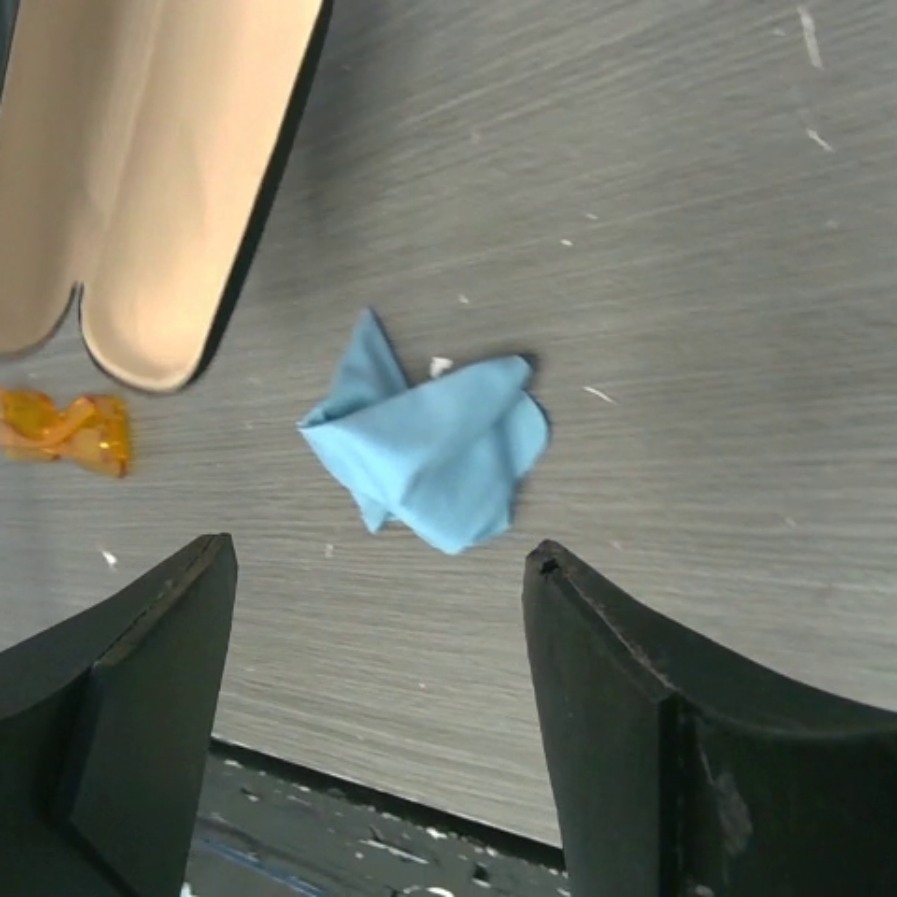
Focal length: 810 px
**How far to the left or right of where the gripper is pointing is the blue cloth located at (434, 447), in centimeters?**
Right 1.9cm

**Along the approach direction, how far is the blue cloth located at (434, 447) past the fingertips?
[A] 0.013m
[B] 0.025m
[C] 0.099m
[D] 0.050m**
C

